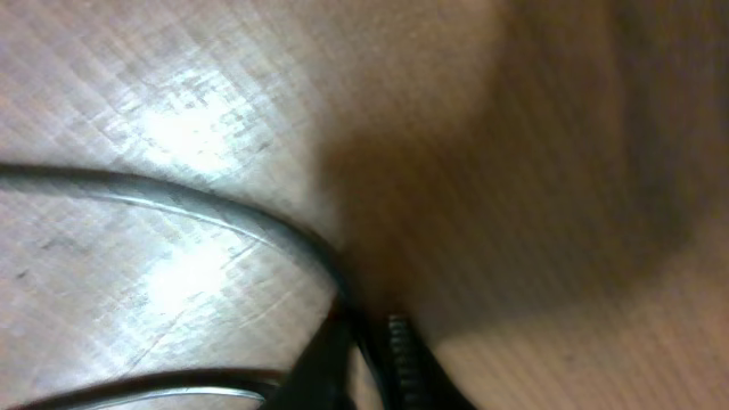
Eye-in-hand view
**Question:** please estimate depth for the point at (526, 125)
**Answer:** Roughly 7.4 centimeters.

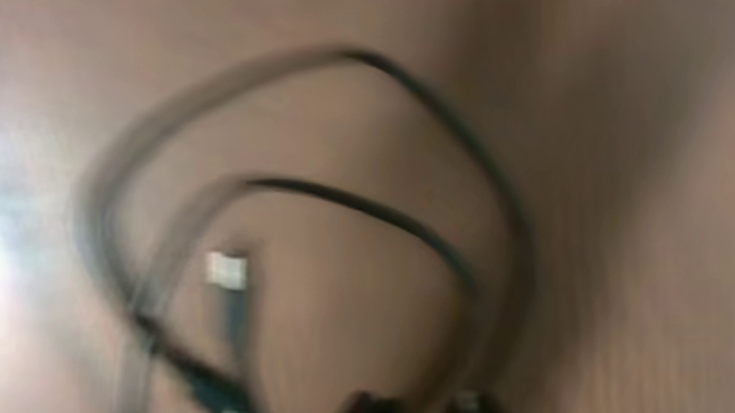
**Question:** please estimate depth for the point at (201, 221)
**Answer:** Roughly 22.7 centimeters.

